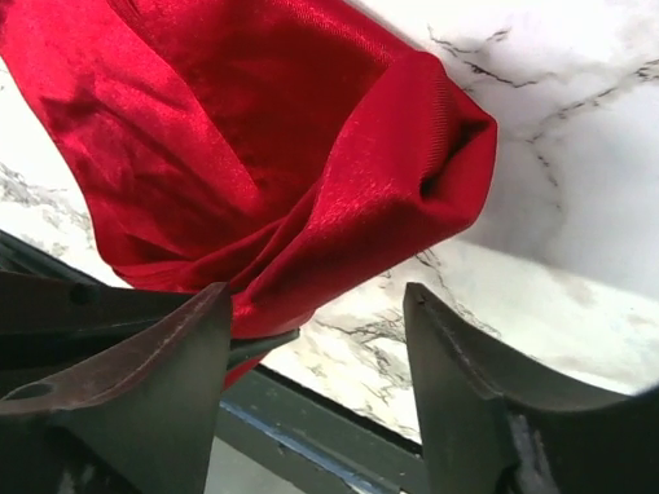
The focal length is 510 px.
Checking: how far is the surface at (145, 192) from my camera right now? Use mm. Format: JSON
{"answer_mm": 248}
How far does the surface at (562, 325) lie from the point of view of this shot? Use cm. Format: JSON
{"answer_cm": 16.1}
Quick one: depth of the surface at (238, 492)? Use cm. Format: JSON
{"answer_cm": 47.8}
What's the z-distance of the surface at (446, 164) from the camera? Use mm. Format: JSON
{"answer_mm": 122}
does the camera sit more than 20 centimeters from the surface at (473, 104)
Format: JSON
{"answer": false}
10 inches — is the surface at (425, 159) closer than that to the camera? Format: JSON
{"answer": true}
